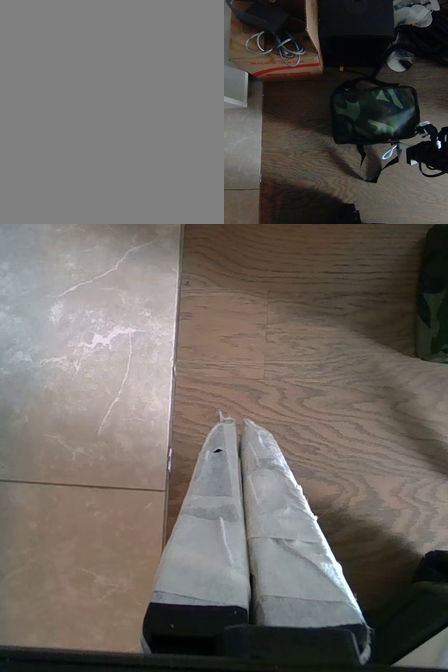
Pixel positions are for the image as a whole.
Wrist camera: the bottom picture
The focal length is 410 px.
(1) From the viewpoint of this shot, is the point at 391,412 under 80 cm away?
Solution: Yep
